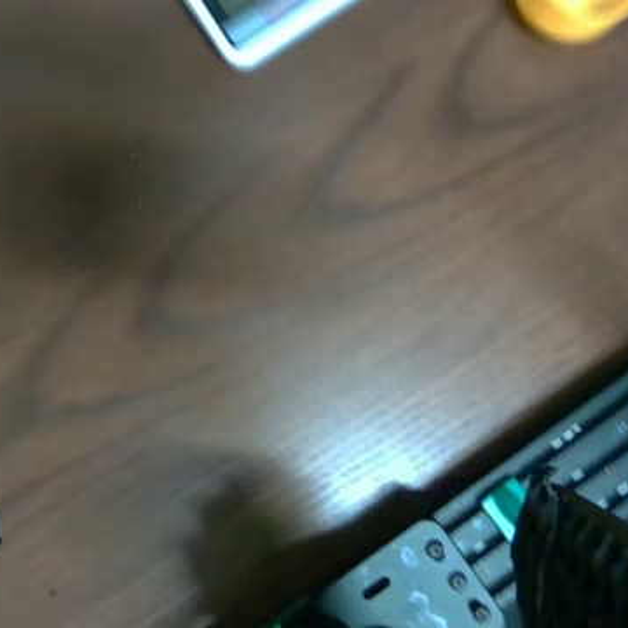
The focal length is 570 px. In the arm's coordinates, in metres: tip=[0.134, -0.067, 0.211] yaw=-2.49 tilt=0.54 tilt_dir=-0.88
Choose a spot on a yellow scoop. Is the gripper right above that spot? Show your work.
Yellow scoop: pixel (569, 28)
Going straight down, the gripper lands at: (262, 407)
Gap right in the image ≈ 0.162 m
Gap up in the image ≈ 0.204 m
Image right, in the arm's axes = (cos(yaw), sin(yaw)) = (cos(-2.49), sin(-2.49)) = (-0.795, -0.606)
Image up, in the arm's axes = (-sin(yaw), cos(yaw)) = (0.606, -0.795)
Move = gap right × image right + gap up × image up = 0.162 × (-0.795, -0.606) + 0.204 × (0.606, -0.795) = (-0.005, -0.260) m
Goal = tip + move = (0.134, -0.067) + (-0.005, -0.260) = (0.129, -0.327) m
Length of the move = √((-0.005)² + (-0.260)²) = 0.260 m
Lined up (within 0.02 m)? 0.260 ≥ 0.02, so no
